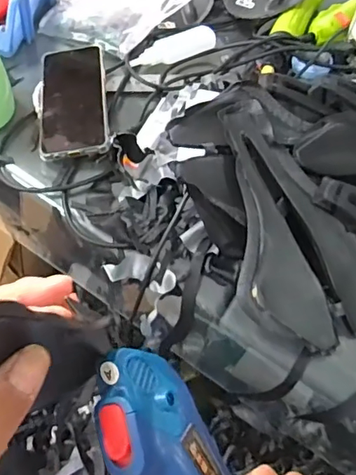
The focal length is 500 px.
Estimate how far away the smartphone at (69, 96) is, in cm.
58.6
